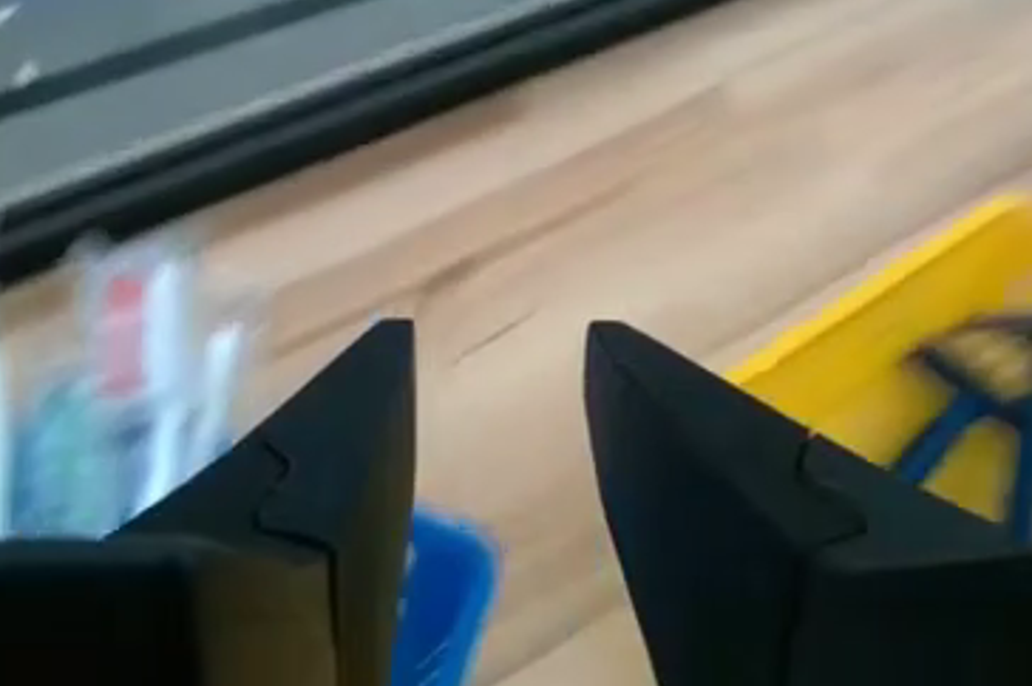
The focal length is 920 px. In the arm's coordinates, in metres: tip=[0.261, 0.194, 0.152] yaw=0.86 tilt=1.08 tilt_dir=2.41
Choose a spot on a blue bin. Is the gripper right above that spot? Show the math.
Blue bin: at (449, 585)
Where the gripper would land: (447, 648)
Gap right in the picture ≈ 0.000 m
Gap up in the picture ≈ 0.013 m
Picture right, in the arm's axes = (cos(yaw), sin(yaw)) = (cos(0.86), sin(0.86)) = (0.652, 0.758)
Picture up, in the arm's axes = (-sin(yaw), cos(yaw)) = (-0.758, 0.652)
Move = gap right · picture right + gap up · picture up = 0.000 · (0.652, 0.758) + 0.013 · (-0.758, 0.652) = (-0.010, 0.008) m
Goal = tip + move = (0.261, 0.194) + (-0.010, 0.008) = (0.251, 0.202) m
Length of the move = √((-0.010)² + 0.008²) = 0.013 m
Lined up (within 0.02 m)? 0.013 < 0.02, so yes
